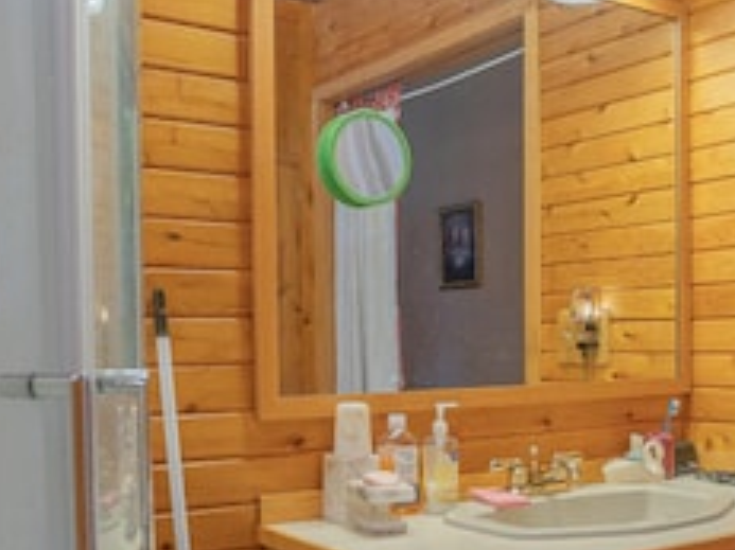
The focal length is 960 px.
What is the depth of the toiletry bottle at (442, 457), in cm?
191.5
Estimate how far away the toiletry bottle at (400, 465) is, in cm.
186.2
